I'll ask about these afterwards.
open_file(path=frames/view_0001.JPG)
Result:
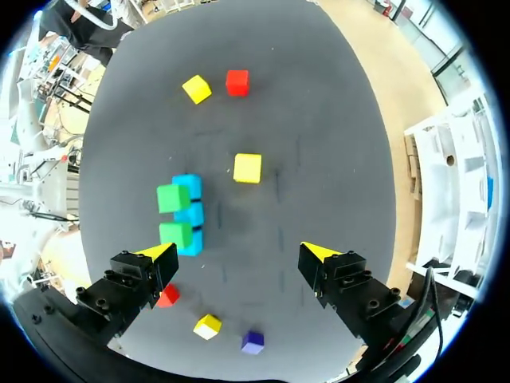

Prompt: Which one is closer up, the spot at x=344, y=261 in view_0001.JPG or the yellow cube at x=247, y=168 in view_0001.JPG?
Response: spot at x=344, y=261 in view_0001.JPG

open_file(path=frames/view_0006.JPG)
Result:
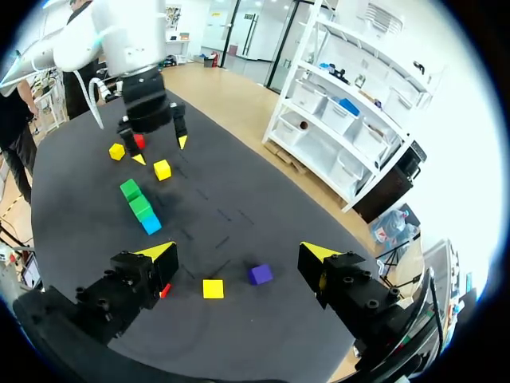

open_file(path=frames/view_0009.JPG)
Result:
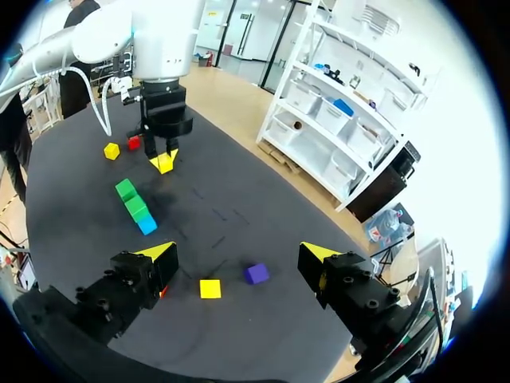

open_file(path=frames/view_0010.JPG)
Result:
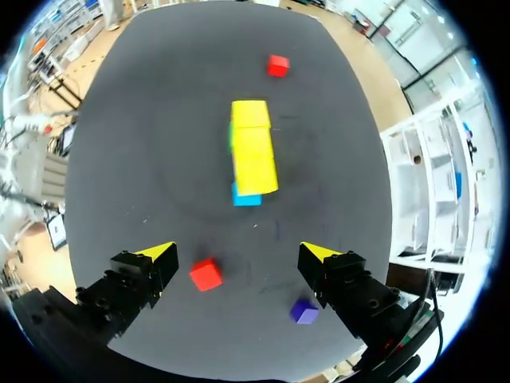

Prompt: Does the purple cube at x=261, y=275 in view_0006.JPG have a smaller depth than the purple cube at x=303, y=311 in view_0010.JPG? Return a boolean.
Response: false

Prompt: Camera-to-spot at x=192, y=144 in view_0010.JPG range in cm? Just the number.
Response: 22.7

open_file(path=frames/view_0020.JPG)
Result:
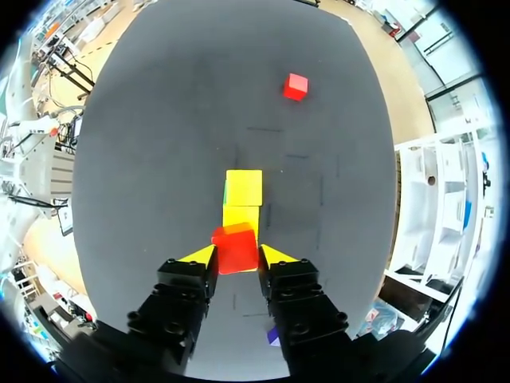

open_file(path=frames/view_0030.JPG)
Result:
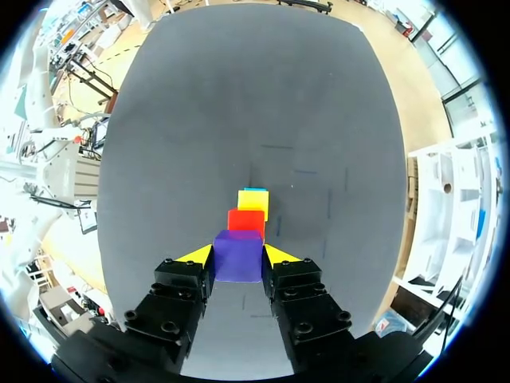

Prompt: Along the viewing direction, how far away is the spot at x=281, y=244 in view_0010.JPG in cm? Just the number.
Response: 22.6

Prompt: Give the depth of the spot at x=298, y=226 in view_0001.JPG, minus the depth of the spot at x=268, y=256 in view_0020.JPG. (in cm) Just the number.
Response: 13.1

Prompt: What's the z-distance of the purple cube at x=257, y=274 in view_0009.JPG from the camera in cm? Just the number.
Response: 25.3

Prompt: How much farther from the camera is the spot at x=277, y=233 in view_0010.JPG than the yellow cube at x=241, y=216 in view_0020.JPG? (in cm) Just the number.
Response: 8.7

